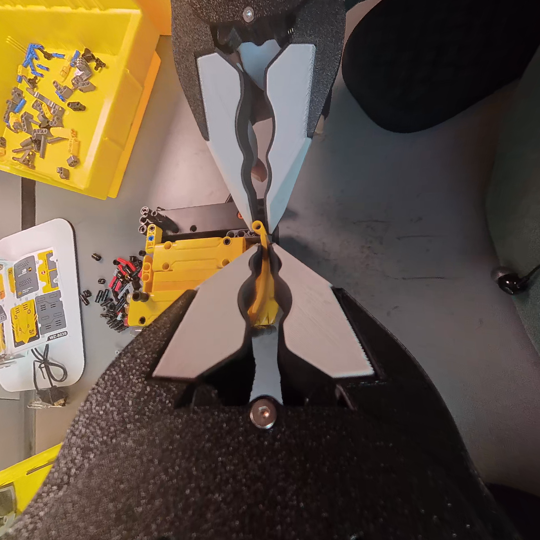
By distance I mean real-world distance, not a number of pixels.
Prompt: For the log: distance between pixel (x=279, y=538) and pixel (x=520, y=96)? Tell me briefly.
Response: I get 263 millimetres.

Prompt: Given 86 millimetres, is pixel (x=538, y=320) nearer the camera than that? True or false?
Response: False.

Prompt: Give the depth of pixel (x=417, y=484) relative to the camera. Tell me briefly.
Response: The depth is 42 millimetres.

Prompt: Of pixel (x=279, y=538) and pixel (x=520, y=96), which one is farther from the camera? Tell me briefly.
Response: Pixel (x=520, y=96), by depth.

Prompt: What's the length of the vector from pixel (x=538, y=320) to pixel (x=469, y=40)? Tell me briefly.
Response: About 224 millimetres.

